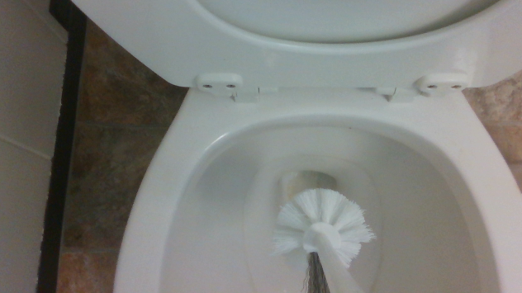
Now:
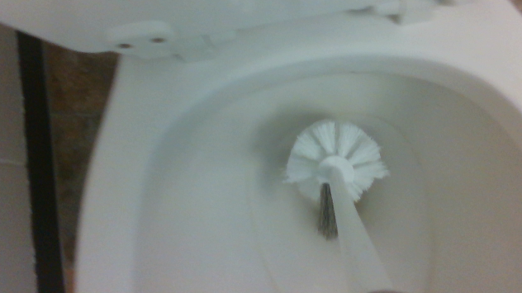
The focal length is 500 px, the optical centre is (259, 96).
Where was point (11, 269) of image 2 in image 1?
[26, 245]
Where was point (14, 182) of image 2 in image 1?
[39, 173]
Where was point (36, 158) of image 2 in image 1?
[59, 155]
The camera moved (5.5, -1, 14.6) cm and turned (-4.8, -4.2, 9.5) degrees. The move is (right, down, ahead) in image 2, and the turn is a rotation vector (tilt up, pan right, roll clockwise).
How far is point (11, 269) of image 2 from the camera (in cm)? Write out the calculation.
In image 1: (26, 245)
Lens distortion: small
Without the rotation = (26, 245) rotated by (4.8, 4.2, -9.5) degrees = (97, 228)
Shift in x = 97 − 11 = 86 px
Pixels from centre = 97 − 259 = -162 px
Depth = (focal length × move right − pixels from centre × move ahead) ÷ shift = (500 × 5.5 − (-162) × 14.6) ÷ 86 = (2750 − (-2365.2)) ÷ 86 = 5115.2 ÷ 86 = 59.5 cm
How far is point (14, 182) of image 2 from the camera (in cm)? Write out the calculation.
In image 1: (39, 173)
Lens distortion: small
Without the rotation = (39, 173) rotated by (4.8, 4.2, -9.5) degrees = (95, 160)
Shift in x = 95 − 14 = 81 px
Pixels from centre = 95 − 259 = -164 px
Depth = (focal length × move right − pixels from centre × move ahead) ÷ shift = (500 × 5.5 − (-164) × 14.6) ÷ 81 = (2750 − (-2394.4)) ÷ 81 = 5144.4 ÷ 81 = 63.5 cm
